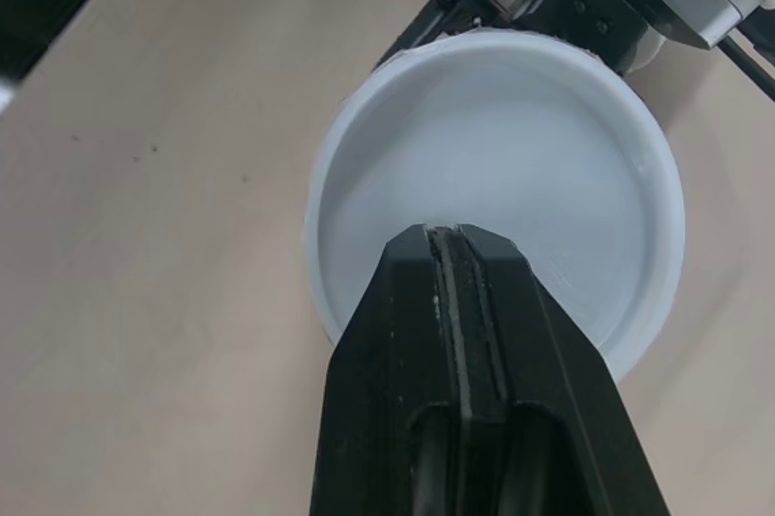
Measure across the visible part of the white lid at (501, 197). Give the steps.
Real size ≈ 6.9 cm
Edges: (311, 171), (684, 222)
Size in pixels = √((684 − 311)² + (222 − 171)²) = 376 px
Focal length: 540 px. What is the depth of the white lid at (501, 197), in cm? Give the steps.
Distance = focal length × real size / size in pixels = 540 × 6.9 / 376 = 9.9 cm
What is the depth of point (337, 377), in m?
0.06
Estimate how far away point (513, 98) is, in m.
0.10
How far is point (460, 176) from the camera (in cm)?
10.4
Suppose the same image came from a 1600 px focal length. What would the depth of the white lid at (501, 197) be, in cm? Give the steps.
Distance = focal length × real size / size in pixels = 1600 × 6.9 / 376 = 29.4 cm
